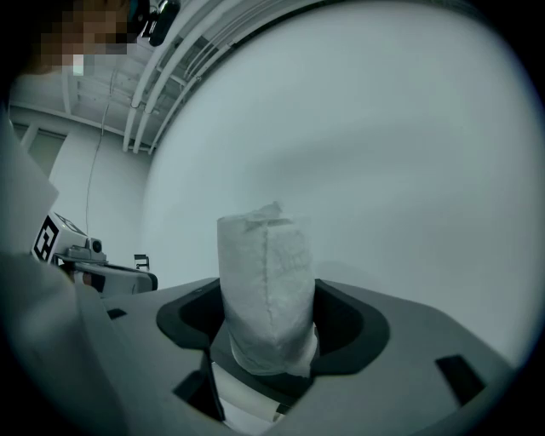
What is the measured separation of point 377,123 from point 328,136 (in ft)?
0.238

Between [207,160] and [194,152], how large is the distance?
0.445 ft

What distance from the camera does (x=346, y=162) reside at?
5.59 inches

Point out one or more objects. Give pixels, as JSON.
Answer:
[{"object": "roll", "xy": [266, 282]}]

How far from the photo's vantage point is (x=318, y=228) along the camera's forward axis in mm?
152

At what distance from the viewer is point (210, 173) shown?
0.302 m

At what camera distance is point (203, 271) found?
26.8cm

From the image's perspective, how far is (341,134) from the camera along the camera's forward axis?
147mm

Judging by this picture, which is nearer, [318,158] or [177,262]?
[318,158]

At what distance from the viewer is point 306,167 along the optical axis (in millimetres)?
170

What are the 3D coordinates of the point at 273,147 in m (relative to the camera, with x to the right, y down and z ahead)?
(0.004, -0.116, 0.206)

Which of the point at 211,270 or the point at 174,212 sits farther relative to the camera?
the point at 174,212

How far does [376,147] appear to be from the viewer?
0.400 feet

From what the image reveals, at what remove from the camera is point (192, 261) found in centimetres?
29.8

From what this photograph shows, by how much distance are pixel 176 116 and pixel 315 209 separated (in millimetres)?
1786

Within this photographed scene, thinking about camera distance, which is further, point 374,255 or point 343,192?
point 343,192

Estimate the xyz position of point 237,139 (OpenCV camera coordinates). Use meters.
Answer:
(-0.079, -0.175, 0.266)

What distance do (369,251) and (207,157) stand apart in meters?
0.413
